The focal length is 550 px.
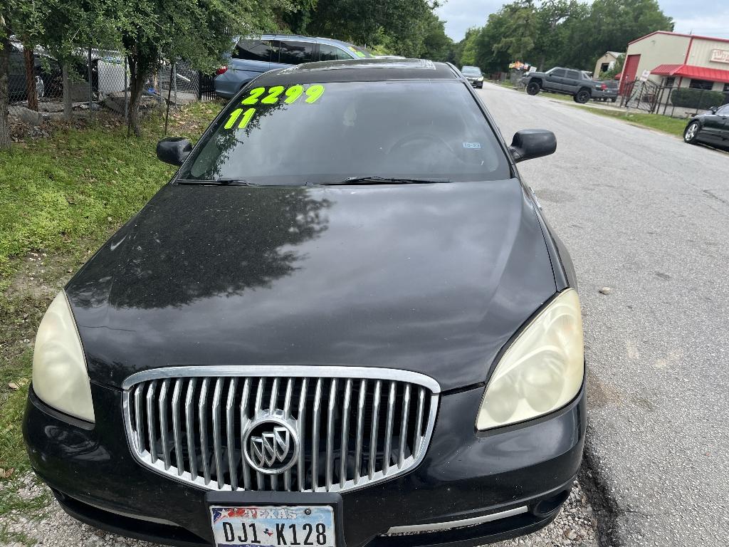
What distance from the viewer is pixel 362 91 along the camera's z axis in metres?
3.21

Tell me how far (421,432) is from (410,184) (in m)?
1.37

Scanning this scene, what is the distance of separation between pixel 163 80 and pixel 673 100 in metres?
29.5

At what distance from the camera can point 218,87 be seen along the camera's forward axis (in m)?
12.3

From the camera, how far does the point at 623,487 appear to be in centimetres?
226

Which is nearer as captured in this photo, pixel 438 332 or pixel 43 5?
pixel 438 332

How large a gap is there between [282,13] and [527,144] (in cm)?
1587

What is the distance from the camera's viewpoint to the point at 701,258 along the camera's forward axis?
494 centimetres

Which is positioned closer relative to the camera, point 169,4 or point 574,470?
point 574,470

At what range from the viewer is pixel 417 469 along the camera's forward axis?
1.49 metres

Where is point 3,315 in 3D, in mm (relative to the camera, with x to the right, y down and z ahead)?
(-2284, 268, 3500)

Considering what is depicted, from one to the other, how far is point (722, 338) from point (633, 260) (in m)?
1.47

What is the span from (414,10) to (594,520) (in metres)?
21.0

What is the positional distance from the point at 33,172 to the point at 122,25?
5.71ft

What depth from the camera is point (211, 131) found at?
3139 mm

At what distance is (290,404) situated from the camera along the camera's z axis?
147 centimetres

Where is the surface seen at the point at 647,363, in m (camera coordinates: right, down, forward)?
(1.64, 0.52, 3.20)

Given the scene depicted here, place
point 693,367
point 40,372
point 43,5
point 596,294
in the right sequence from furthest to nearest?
1. point 43,5
2. point 596,294
3. point 693,367
4. point 40,372

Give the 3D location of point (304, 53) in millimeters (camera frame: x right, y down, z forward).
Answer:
(-1370, -5016, 12578)

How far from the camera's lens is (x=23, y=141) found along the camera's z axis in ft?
21.9

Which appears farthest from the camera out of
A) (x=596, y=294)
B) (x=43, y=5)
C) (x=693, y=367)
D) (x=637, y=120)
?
(x=637, y=120)

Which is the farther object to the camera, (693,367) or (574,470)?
(693,367)

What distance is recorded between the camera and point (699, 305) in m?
3.97
